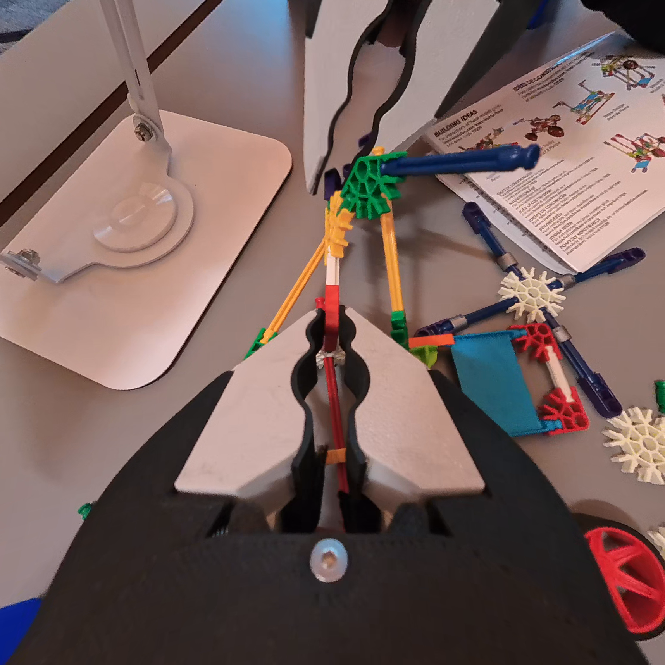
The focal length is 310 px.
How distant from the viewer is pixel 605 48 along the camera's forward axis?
0.848 feet

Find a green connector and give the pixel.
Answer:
(366, 186)

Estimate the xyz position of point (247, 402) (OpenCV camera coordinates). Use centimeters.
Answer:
(-2.3, 1.9, 8.3)

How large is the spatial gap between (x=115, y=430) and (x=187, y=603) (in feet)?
0.584

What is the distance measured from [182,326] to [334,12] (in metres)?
0.176

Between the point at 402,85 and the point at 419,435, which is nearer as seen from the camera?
the point at 419,435

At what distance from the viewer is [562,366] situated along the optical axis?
0.605ft

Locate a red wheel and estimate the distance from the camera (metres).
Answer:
(624, 579), 0.135 metres

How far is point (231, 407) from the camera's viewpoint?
81 millimetres

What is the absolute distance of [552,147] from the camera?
8.96 inches

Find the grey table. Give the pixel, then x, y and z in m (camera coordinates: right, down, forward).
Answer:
(61, 434), at (-0.162, 0.062, 0.183)

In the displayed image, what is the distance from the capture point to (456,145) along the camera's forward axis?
232 mm

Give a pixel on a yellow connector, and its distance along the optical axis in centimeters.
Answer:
[338,229], 15.1 centimeters

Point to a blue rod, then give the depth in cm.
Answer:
(459, 160), 11.9 cm

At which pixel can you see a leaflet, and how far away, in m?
(604, 140), 0.227 m

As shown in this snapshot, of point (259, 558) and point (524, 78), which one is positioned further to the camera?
point (524, 78)

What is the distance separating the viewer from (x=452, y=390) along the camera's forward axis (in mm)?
87

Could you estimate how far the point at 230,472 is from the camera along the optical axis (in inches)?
2.56

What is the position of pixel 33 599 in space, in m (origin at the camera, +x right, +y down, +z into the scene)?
(-0.147, 0.132, 0.148)

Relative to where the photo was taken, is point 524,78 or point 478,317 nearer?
point 478,317

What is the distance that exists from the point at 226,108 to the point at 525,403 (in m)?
0.337

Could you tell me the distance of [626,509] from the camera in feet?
0.507

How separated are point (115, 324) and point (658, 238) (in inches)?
14.53
